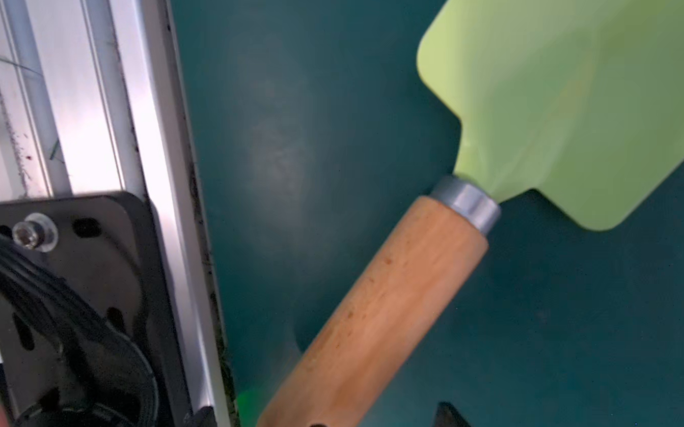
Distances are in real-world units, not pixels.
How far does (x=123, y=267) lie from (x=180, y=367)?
41 mm

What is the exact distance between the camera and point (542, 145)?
9.1cm

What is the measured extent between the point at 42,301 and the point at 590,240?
178 mm

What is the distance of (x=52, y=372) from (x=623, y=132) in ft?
0.626

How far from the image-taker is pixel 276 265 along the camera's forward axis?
119 mm

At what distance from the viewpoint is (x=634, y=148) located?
9.2 cm

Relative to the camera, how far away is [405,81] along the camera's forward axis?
0.335 feet

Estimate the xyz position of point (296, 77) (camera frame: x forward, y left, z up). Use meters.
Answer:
(0.105, 0.014, 0.039)

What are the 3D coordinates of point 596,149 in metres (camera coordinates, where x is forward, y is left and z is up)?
(0.093, -0.066, 0.016)

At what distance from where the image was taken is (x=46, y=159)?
0.375 ft

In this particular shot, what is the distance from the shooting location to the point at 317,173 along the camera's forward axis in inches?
4.34

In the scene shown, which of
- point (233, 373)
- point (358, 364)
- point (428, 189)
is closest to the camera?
point (358, 364)

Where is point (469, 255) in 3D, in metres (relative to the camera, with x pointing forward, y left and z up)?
(0.087, -0.032, -0.010)

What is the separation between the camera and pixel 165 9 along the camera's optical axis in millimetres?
104

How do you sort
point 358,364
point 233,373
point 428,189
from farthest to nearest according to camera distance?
point 233,373
point 428,189
point 358,364

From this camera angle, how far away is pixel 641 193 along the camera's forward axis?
95 mm

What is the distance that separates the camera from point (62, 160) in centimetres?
11.4

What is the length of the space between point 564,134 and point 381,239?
0.186 ft

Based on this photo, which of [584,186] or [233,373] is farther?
[233,373]

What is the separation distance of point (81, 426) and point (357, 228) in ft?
0.390

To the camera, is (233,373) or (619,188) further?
(233,373)

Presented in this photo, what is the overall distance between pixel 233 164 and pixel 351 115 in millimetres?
42
